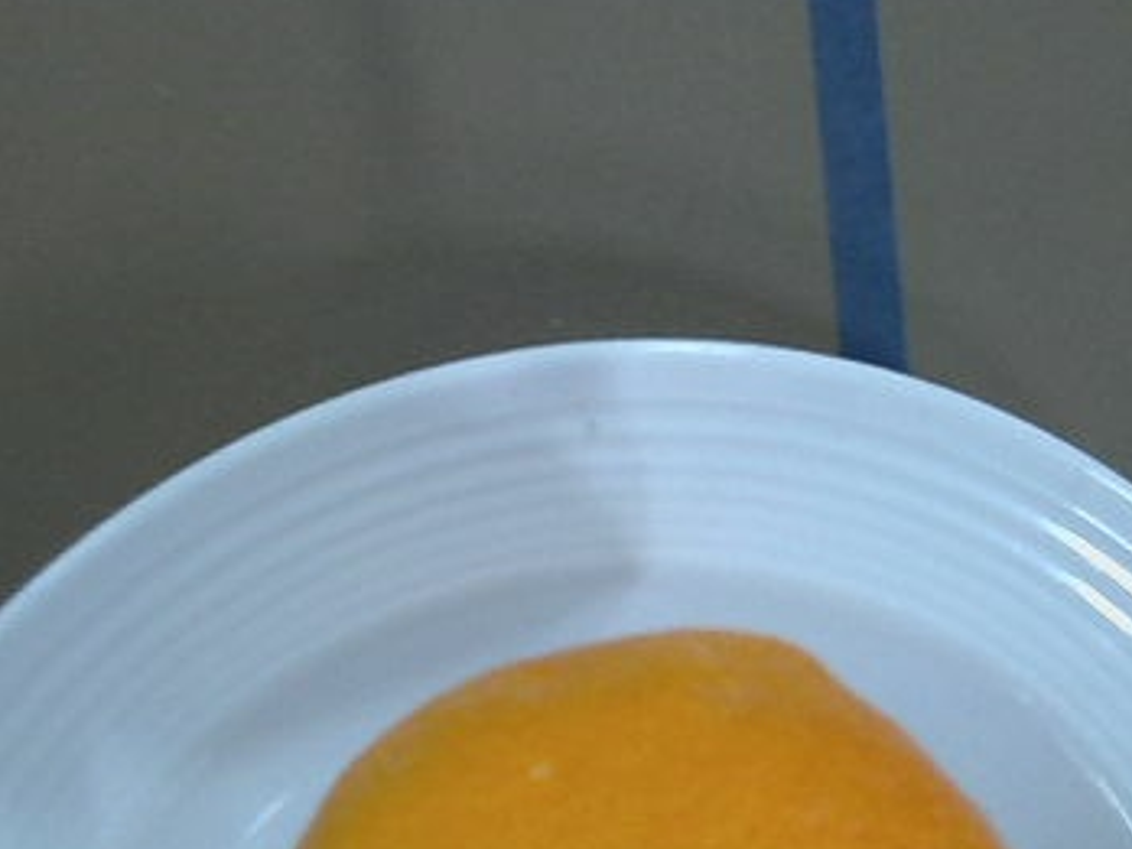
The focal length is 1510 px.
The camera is 8.7in above the table.
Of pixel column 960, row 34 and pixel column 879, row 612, pixel column 879, row 612 is higher.
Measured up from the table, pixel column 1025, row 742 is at 1.1in.
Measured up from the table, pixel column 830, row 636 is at 1.1in.
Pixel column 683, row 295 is 0.0in above the table.
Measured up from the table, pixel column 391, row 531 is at 1.3in.
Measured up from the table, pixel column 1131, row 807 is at 1.2in.
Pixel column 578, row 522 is 1.3in above the table.
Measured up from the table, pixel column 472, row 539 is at 1.3in.
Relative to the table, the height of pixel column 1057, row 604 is 1.3in.
